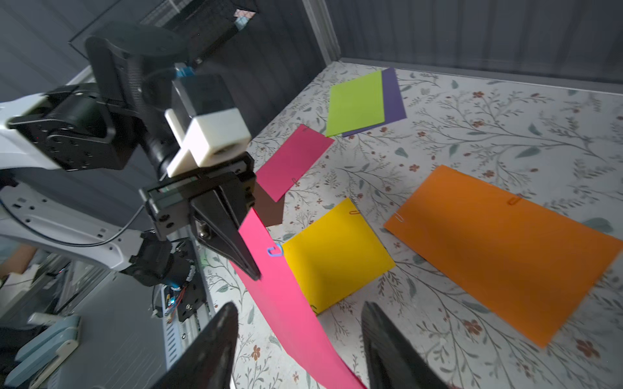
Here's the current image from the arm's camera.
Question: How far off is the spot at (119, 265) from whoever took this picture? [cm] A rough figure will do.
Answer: The camera is 41 centimeters from the spot at (119, 265).

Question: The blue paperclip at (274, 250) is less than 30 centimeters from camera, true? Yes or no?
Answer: Yes.

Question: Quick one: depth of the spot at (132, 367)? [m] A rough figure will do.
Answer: The camera is 0.47 meters from the spot at (132, 367).

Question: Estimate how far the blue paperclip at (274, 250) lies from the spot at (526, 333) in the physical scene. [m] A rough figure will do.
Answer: Estimated: 0.30 meters.

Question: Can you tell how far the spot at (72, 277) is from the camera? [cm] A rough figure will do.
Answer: Maybe 83 centimeters.

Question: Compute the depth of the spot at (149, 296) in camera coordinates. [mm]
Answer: Approximately 562 millimeters.

